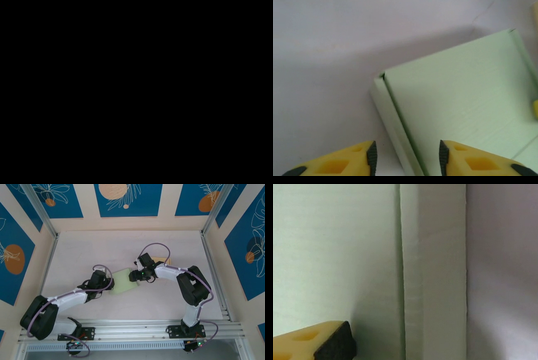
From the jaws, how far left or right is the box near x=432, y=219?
left 0.004 m
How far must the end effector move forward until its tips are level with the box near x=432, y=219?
0.012 m
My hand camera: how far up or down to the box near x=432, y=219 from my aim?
up 0.034 m
